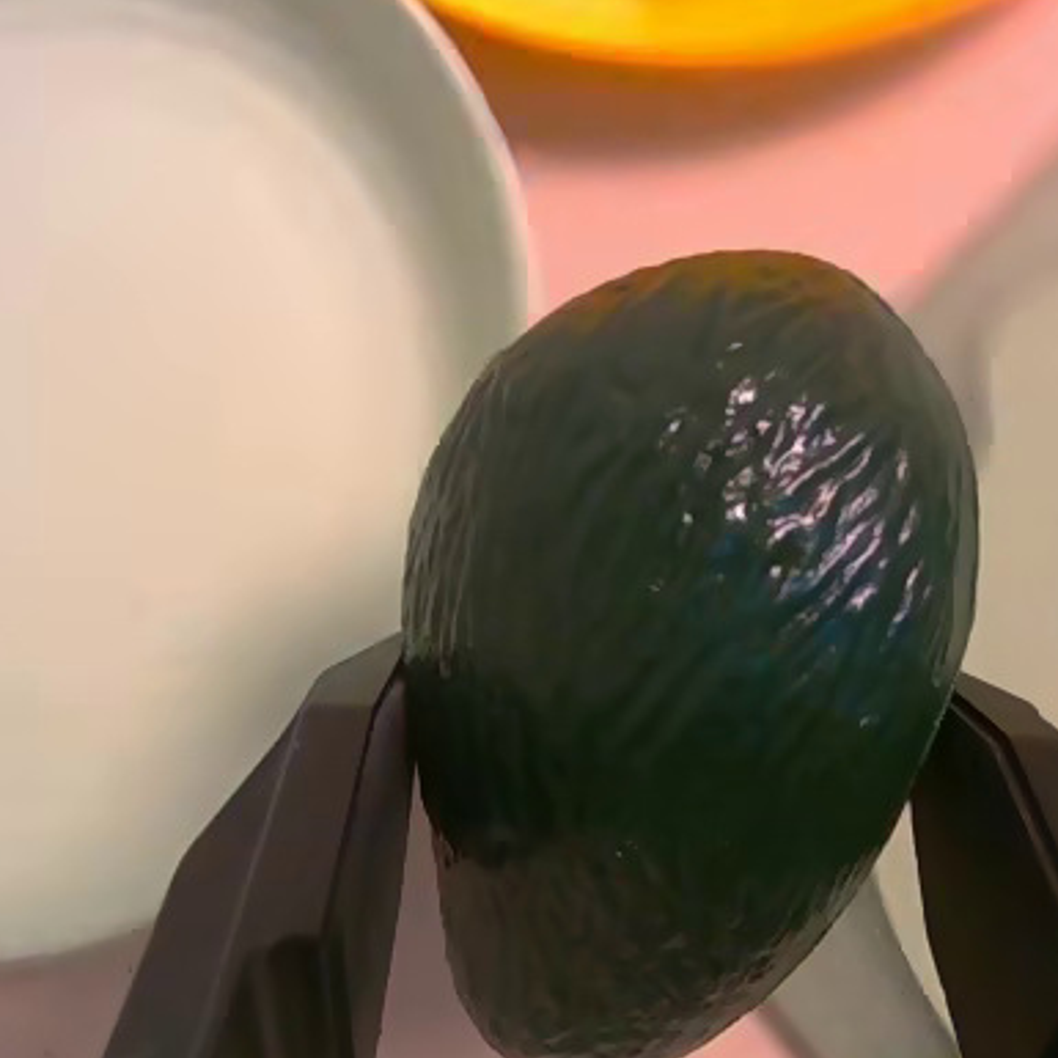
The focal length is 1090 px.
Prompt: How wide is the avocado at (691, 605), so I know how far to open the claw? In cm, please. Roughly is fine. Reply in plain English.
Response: Measured across, the avocado at (691, 605) comes to 6 centimeters.

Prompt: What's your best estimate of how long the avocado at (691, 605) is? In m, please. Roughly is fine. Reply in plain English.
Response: Tip to tip, the avocado at (691, 605) measures about 0.08 meters.

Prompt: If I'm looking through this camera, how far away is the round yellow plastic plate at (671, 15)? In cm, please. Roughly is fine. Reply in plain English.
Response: Relative to the camera, the round yellow plastic plate at (671, 15) sits at a depth of 20 centimeters.

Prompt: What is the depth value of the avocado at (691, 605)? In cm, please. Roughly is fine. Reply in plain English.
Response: In camera coordinates, the avocado at (691, 605) has a depth of 9 centimeters.

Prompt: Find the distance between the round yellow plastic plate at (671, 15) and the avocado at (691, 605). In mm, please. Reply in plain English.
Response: From the round yellow plastic plate at (671, 15) to the avocado at (691, 605) it is 152 millimeters.

